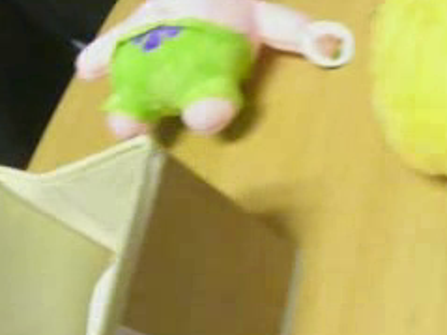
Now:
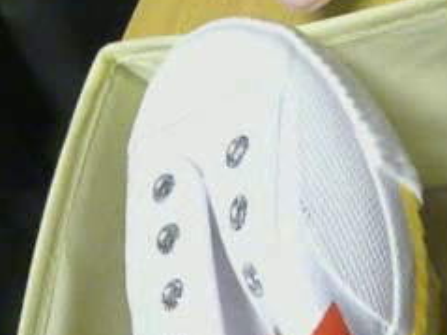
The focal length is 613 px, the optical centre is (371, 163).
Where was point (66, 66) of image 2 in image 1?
hidden
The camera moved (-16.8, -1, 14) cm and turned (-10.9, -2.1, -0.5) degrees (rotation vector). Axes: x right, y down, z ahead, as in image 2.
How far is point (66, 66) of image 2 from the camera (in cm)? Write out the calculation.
Match in image 1: hidden, so can't triangulate
Estimated depth ≈ 88.3 cm
